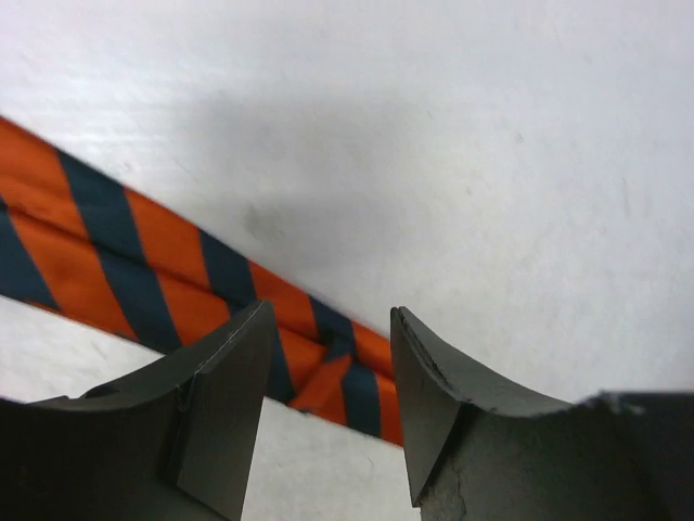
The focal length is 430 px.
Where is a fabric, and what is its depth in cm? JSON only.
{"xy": [94, 254], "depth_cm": 17.7}
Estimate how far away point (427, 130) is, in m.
0.207
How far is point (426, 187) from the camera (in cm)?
21.4
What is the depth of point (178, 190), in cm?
18.2
